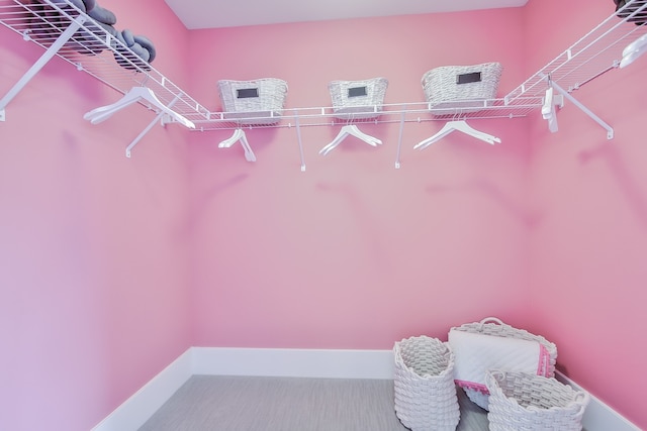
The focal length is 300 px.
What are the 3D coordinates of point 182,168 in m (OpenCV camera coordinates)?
(-0.93, -0.31, 2.01)

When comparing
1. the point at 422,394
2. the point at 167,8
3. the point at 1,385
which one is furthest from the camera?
the point at 167,8

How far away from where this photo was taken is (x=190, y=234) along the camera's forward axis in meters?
2.09

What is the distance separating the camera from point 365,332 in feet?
6.61

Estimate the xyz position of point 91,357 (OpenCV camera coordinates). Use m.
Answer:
(-0.99, 0.61, 1.30)

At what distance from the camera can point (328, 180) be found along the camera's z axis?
6.61ft

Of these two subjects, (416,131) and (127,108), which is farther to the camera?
(416,131)

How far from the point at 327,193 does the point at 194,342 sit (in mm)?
1378

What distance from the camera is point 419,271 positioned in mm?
1981

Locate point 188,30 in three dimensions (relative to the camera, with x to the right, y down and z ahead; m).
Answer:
(-0.92, -1.26, 2.08)

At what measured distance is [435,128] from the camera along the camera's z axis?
1960mm

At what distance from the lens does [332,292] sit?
79.9 inches

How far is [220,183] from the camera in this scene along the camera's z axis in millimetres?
2074

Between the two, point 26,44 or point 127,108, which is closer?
point 26,44

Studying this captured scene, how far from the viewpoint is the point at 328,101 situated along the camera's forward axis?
2.01 metres

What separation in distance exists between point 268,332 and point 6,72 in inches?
70.2

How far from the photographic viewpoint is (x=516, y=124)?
1.93 meters

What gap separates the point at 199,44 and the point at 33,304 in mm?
1794

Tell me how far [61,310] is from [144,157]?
825 mm

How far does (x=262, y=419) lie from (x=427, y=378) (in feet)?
2.96

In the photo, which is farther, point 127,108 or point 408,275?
point 408,275

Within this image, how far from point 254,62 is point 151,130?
0.82 m

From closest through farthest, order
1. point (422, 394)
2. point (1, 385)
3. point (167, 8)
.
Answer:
point (1, 385)
point (422, 394)
point (167, 8)
